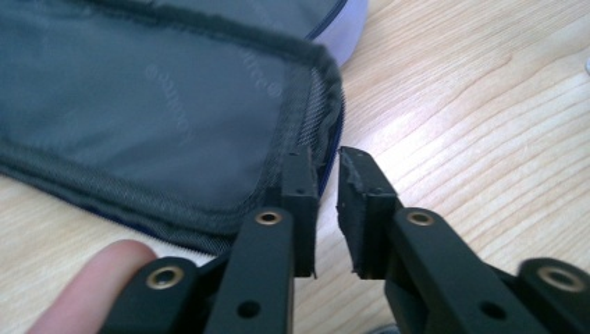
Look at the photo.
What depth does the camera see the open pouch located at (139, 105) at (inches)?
It's roughly 5.6 inches from the lens.
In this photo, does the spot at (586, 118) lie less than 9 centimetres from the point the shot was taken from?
No
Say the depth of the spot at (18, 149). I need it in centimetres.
About 14.3 centimetres.
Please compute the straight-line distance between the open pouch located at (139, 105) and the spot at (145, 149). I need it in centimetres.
I'd say 2.3 centimetres.
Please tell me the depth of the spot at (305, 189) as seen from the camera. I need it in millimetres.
Looks like 80 millimetres.
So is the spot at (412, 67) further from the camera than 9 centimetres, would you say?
Yes
